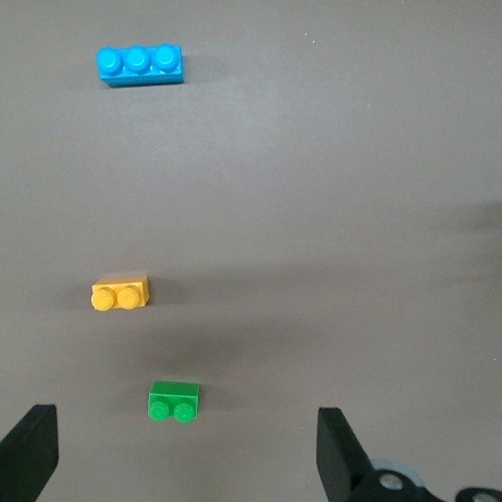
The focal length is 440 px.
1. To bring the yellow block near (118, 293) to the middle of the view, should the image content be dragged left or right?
right
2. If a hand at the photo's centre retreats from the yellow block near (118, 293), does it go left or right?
right
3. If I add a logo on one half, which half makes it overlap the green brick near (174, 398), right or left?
left
